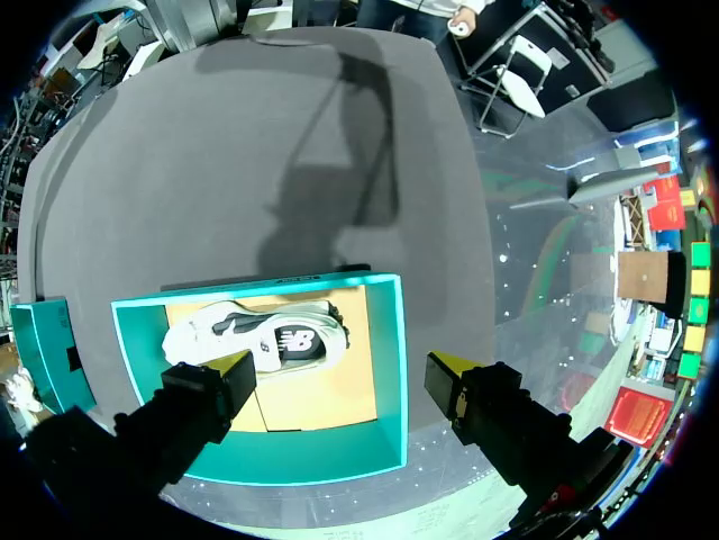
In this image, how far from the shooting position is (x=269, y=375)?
280mm

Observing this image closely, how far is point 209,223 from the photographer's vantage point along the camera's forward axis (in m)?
0.341

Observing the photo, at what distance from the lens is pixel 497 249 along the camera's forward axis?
1350 millimetres

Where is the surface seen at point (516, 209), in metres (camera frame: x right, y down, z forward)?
(1.194, -0.428, 1.383)

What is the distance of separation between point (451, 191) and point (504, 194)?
1.344 m

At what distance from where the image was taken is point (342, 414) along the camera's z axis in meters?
0.380

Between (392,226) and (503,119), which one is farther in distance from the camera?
(503,119)

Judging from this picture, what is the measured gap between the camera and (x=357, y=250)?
0.387 metres

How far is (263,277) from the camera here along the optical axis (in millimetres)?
360

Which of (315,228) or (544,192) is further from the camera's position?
(544,192)

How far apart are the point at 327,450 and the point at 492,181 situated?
169.0 cm

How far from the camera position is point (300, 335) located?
320mm

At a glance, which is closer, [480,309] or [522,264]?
[480,309]

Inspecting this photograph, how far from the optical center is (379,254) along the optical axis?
0.394m

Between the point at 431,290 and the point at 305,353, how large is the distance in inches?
9.67

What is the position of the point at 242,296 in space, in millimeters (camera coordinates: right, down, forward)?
(-111, 28, 223)

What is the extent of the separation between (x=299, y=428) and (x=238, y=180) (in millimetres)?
454

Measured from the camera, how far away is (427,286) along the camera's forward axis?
1.351 feet

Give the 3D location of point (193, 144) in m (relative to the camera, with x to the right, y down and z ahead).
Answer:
(-0.295, -0.233, 0.328)

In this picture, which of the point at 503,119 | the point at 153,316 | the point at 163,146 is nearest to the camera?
the point at 153,316

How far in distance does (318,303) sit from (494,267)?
1397 mm

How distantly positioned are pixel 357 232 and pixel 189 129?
393mm

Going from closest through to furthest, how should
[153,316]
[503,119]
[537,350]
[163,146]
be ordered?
[153,316]
[163,146]
[503,119]
[537,350]
